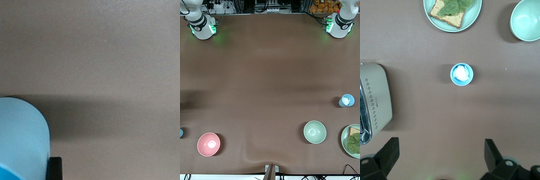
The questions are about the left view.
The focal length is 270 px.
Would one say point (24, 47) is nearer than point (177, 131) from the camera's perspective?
Yes

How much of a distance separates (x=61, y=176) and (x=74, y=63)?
0.076 m

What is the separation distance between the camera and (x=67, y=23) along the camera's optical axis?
169 mm

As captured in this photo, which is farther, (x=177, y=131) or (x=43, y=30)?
(x=177, y=131)

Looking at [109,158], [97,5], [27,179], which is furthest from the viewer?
[109,158]

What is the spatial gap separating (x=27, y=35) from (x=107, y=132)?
3.65 inches

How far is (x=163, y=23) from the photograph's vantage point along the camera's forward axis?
0.580ft

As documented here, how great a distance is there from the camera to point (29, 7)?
0.534ft

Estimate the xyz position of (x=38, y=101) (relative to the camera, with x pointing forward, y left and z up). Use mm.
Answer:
(189, 37, -8)

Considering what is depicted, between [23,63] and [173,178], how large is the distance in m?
0.154

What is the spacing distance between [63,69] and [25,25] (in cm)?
3.9

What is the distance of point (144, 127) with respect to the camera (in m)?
0.207

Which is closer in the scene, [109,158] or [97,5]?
[97,5]

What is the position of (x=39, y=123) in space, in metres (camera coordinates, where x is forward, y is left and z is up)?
(0.175, 0.033, -0.022)

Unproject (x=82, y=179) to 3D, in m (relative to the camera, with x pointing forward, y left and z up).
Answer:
(0.219, 0.007, -0.071)

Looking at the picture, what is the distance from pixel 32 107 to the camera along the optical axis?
18.5 cm

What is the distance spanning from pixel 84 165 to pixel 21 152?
3.80 inches

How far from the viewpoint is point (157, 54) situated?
185 mm

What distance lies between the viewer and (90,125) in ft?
0.660

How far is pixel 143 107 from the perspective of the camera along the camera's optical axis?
0.200 metres

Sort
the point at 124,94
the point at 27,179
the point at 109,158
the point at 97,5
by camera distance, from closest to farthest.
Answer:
1. the point at 27,179
2. the point at 97,5
3. the point at 124,94
4. the point at 109,158

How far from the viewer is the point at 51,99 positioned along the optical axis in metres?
0.189

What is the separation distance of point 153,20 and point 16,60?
94 millimetres
